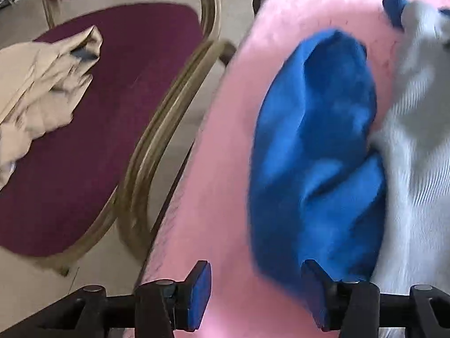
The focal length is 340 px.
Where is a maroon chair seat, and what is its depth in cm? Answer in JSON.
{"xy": [63, 183], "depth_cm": 24.4}
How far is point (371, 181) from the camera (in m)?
0.216
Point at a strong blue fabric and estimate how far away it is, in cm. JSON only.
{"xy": [316, 191], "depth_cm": 22.0}
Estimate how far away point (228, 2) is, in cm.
123.8
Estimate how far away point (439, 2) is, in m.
0.394
